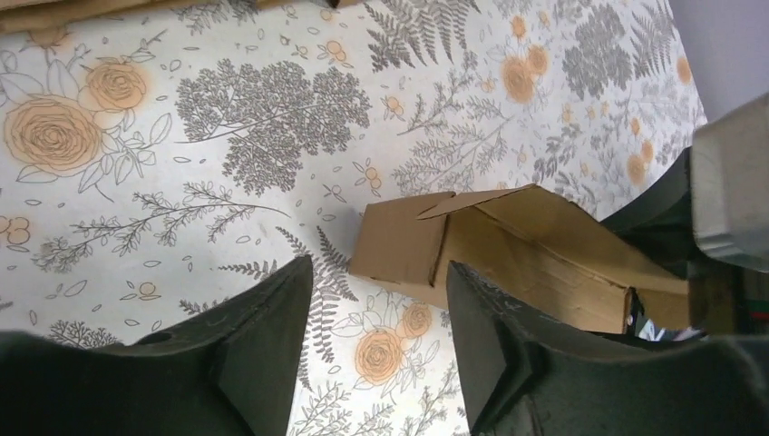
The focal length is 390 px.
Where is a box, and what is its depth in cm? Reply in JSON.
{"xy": [516, 232], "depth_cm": 21.0}
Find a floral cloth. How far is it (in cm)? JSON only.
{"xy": [215, 124], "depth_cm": 24.1}
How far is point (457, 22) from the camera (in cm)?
34.8
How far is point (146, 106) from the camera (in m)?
0.22
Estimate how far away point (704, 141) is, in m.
0.11
